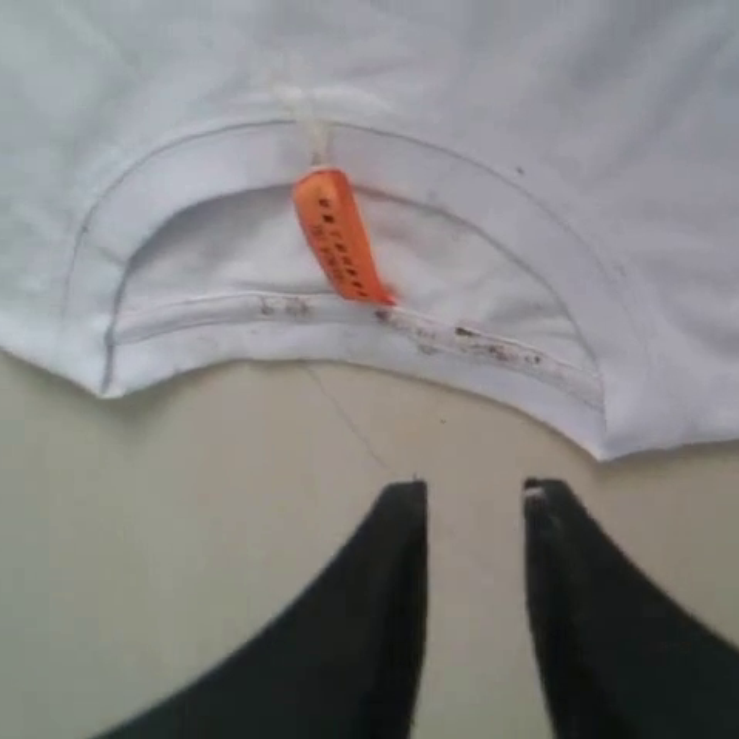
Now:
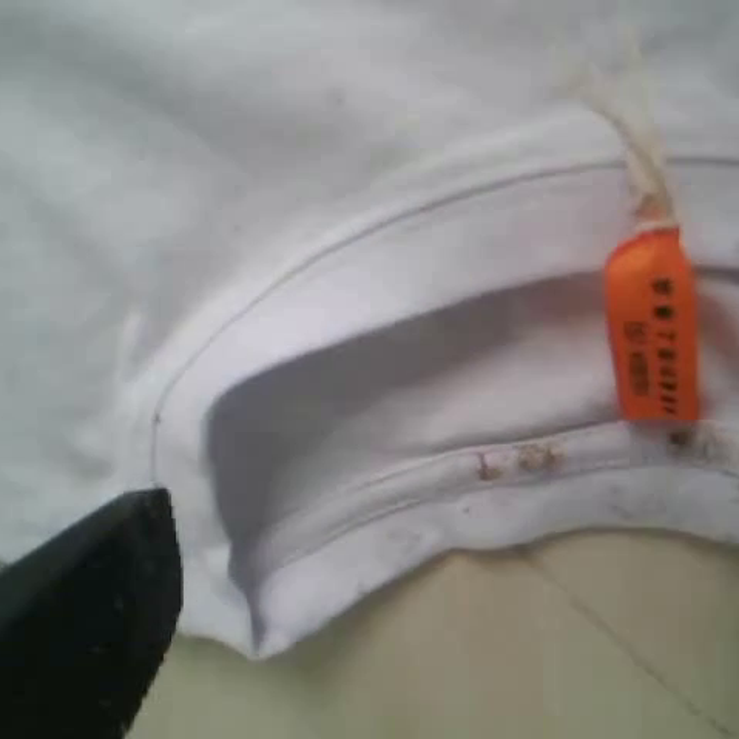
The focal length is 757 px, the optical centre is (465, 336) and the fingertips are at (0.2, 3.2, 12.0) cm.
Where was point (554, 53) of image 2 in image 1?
[384, 39]
